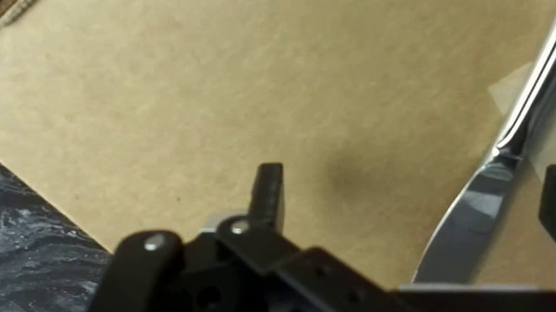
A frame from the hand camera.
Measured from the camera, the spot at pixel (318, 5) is 14.5 centimeters away.
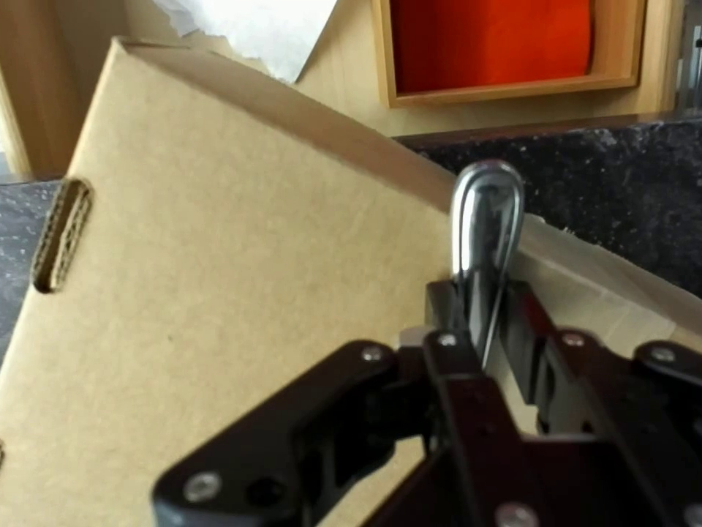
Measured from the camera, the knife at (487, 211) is 15.1 centimeters away.
